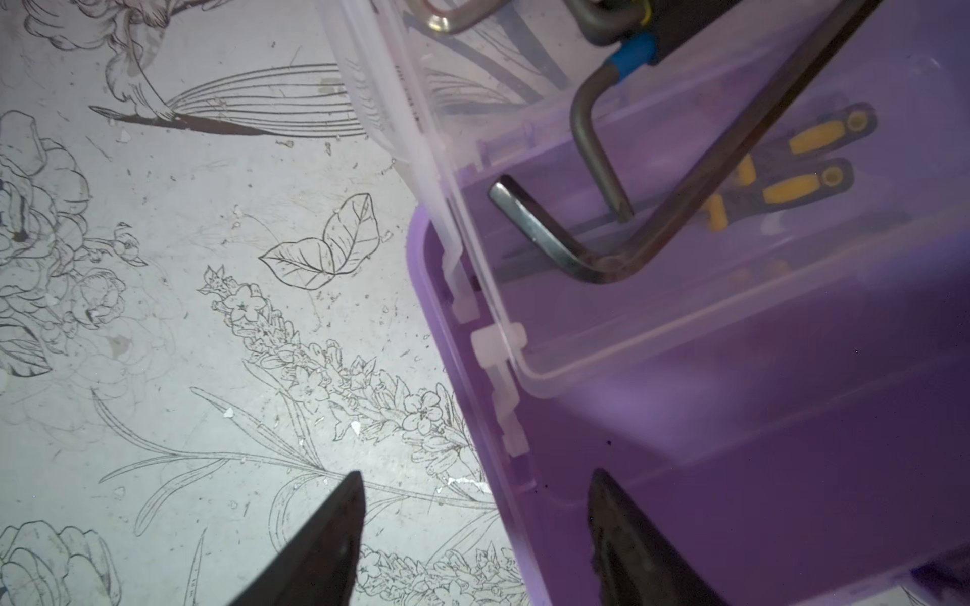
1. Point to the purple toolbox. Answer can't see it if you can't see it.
734,419
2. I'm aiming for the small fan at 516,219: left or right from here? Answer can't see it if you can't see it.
can't see it
